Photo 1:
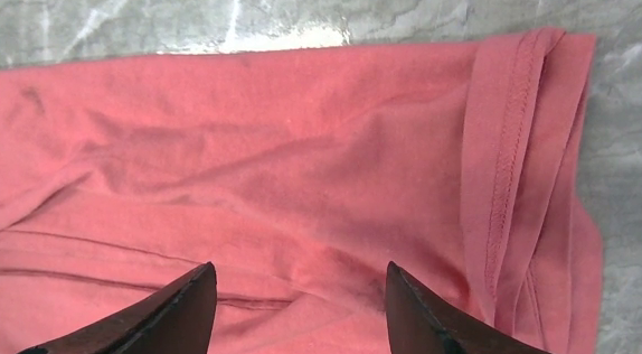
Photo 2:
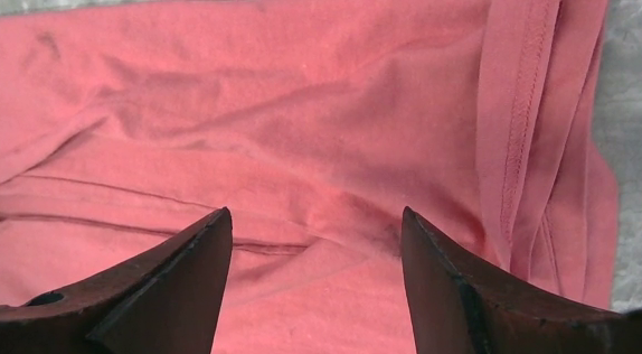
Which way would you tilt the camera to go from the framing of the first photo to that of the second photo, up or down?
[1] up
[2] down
[2] down

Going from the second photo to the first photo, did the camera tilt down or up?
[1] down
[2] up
[2] up

